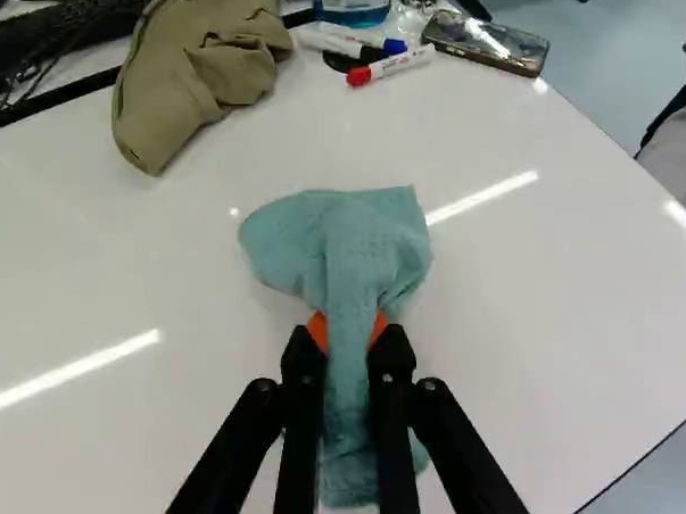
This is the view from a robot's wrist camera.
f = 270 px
Between the bottle at pixel (354, 2) and the spot at pixel (204, 64), which is nearer the lens? Return JSON. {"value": "spot at pixel (204, 64)"}
Tell me the depth offset from the green towel at pixel (352, 255) to the spot at pixel (146, 467). I need it in cm. Return JSON. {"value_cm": 3.8}
Say the depth of the khaki cap at pixel (203, 63). I need it in cm. Return JSON. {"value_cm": 30.5}
How far away from the viewer does the phone at pixel (488, 44) sit in cm? Return JSON. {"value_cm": 36.2}
What distance separates the spot at pixel (322, 119) from the camera in cm? Return JSON. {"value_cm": 32.4}
What depth does the camera see the spot at pixel (597, 273) at in cm? Return JSON. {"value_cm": 23.8}
Which is closest to the camera between the spot at pixel (69, 264) and the spot at pixel (139, 359)? Return JSON. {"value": "spot at pixel (139, 359)"}
What's the depth of the spot at pixel (435, 3) in this frame in cm? Return JSON. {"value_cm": 39.5}
